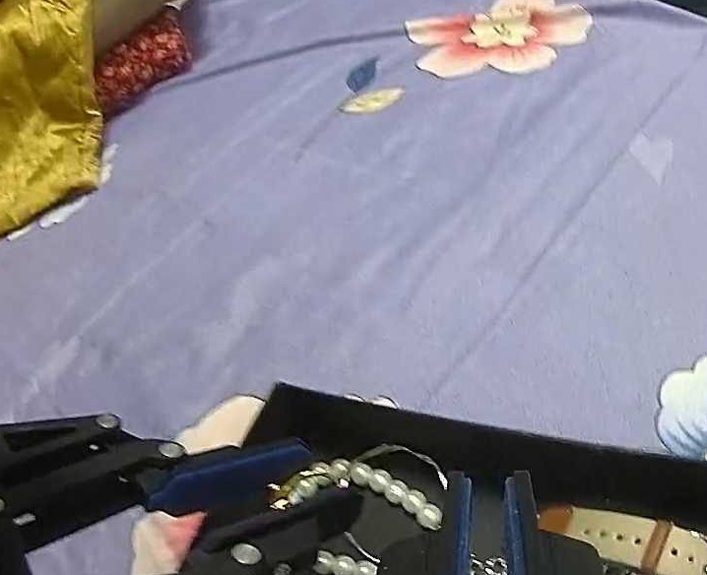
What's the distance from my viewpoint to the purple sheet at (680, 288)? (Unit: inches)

10.9 in from the camera.

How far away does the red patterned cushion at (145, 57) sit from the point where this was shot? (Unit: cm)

Roughly 61.4 cm from the viewpoint.

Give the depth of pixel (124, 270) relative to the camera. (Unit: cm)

Looks like 42.7 cm.

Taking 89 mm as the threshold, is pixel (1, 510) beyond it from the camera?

Yes

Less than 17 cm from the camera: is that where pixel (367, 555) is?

No

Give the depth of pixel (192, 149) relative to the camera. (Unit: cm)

It's roughly 51.8 cm from the lens.

